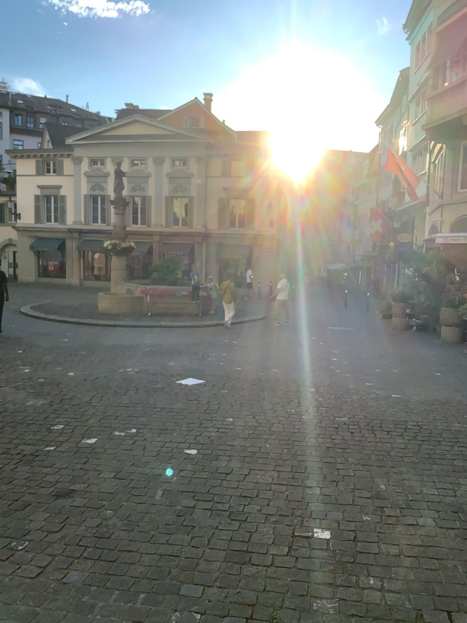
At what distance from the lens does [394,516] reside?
293 cm

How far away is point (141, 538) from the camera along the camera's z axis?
2654mm

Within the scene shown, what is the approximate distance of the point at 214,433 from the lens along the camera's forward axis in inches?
171

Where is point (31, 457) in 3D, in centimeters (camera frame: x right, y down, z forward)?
(-145, 110, 377)

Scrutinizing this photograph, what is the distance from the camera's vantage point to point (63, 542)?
103 inches

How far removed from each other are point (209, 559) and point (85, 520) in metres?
0.78

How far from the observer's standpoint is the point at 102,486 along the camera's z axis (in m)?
3.27

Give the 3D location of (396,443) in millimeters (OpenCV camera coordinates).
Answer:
(1298, 1094, 4129)

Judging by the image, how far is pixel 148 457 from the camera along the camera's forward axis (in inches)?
148

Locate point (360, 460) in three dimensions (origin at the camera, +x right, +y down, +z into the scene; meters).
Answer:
(0.92, 1.12, 3.77)

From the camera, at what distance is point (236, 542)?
8.57 feet

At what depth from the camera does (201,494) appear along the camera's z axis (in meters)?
3.17

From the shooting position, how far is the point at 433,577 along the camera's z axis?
7.72 feet

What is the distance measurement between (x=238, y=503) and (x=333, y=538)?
61cm
